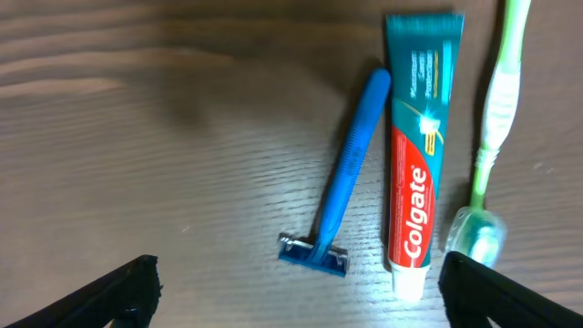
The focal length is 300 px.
For the next grasp on the blue ridged handle near <371, 104>, shift left or shift right? -> Right.
Is 5 centimetres more than the distance from the fingertips to the green toothbrush near <476, 237>? -> No.
Along the tool's pointing axis, how far past the tip is the toothpaste tube near <424, 35>? -> 7.6 centimetres.
